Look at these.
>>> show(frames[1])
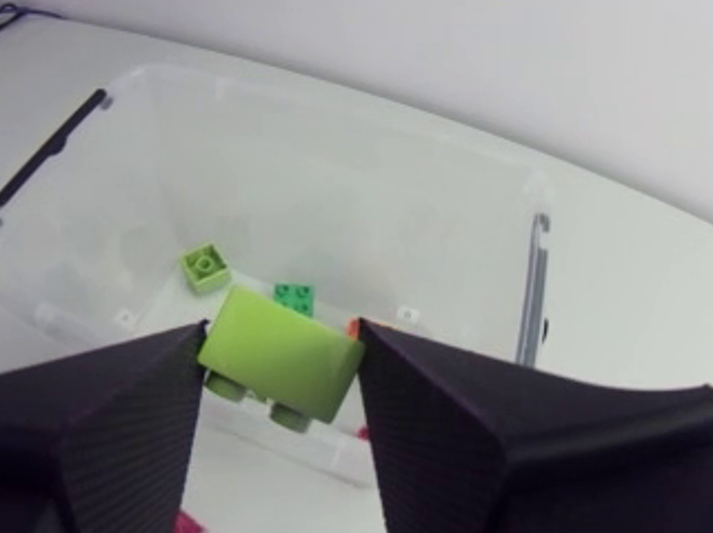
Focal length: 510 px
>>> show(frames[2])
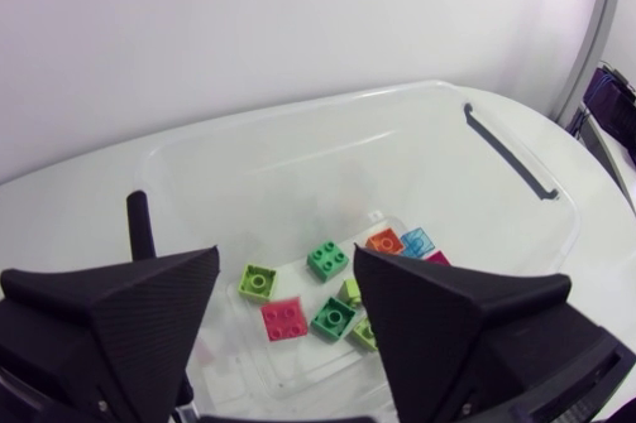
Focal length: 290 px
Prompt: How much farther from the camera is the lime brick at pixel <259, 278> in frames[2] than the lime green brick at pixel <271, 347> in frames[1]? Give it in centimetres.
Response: 17.2cm

